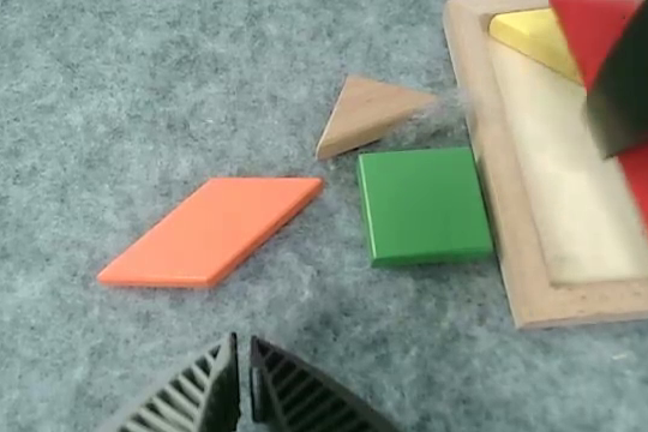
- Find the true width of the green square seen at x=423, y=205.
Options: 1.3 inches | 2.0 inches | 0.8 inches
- 1.3 inches
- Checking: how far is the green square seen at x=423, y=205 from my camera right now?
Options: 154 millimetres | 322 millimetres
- 154 millimetres
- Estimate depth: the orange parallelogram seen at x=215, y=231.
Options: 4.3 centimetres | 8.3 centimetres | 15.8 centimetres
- 15.8 centimetres
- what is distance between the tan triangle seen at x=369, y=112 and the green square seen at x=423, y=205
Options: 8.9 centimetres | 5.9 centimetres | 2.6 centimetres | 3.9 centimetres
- 3.9 centimetres
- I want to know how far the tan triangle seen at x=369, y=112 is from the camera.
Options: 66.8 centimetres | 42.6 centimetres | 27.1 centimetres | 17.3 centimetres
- 17.3 centimetres
